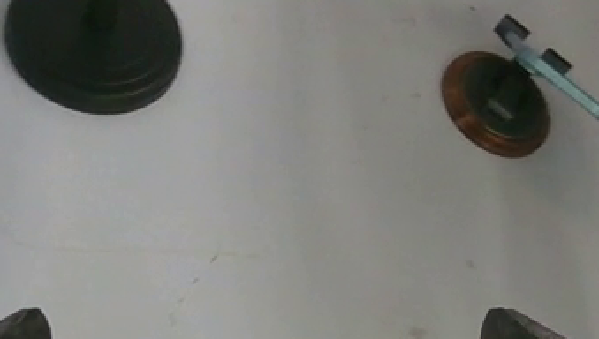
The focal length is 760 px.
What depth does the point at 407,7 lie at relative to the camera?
0.621 m

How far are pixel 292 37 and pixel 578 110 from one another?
24.9cm

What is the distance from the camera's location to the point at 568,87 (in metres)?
0.481

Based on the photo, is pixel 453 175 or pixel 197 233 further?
pixel 453 175

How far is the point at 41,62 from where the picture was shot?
46.1 centimetres

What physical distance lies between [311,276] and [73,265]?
145 mm

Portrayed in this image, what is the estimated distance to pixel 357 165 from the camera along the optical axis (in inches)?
20.73

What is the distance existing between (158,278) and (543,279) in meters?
0.273

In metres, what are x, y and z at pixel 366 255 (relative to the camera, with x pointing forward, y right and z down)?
(0.492, 0.043, 0.056)

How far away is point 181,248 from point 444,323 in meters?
0.177

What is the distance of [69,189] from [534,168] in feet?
1.129

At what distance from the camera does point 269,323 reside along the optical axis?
44.4 cm

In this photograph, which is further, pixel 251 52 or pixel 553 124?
pixel 553 124

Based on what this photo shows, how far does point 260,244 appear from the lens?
46.8 cm

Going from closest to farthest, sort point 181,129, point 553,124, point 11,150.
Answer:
point 11,150 < point 181,129 < point 553,124

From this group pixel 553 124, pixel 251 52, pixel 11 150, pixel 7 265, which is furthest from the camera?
pixel 553 124

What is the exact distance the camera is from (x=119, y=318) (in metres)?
0.414

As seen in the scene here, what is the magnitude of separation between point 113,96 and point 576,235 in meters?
0.348

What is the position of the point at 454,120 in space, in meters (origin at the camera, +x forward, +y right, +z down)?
(0.577, 0.115, -0.035)

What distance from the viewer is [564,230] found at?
1.856 ft

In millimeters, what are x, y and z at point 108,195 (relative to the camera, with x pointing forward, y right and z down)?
(448, -114, 16)

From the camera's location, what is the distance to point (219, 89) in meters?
0.516
